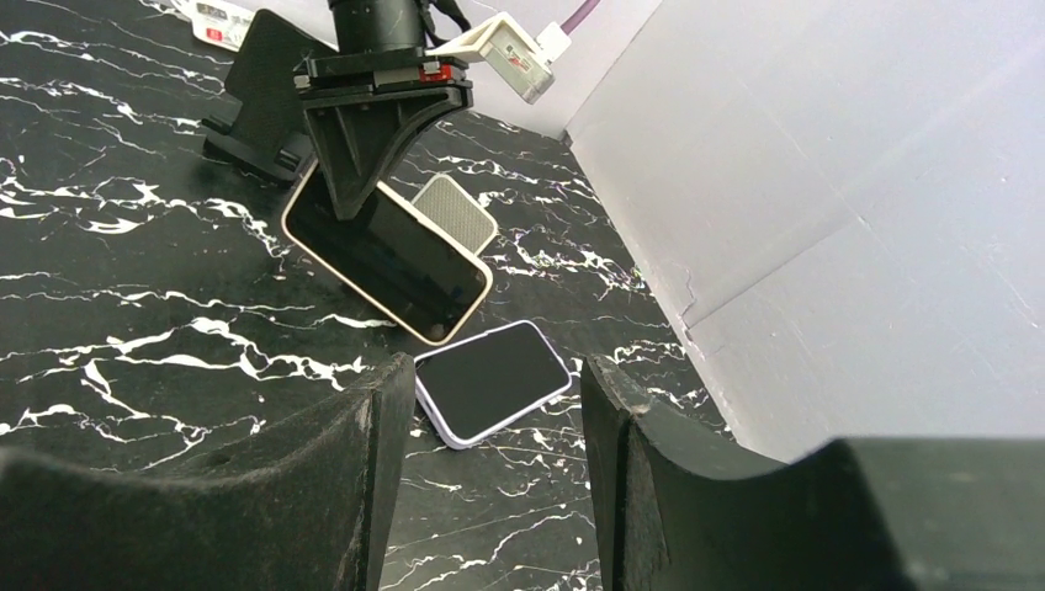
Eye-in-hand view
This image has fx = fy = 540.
- Hey, how wide's the phone near column 491, row 376?
1. 3 cm
2. 7 cm
- 2
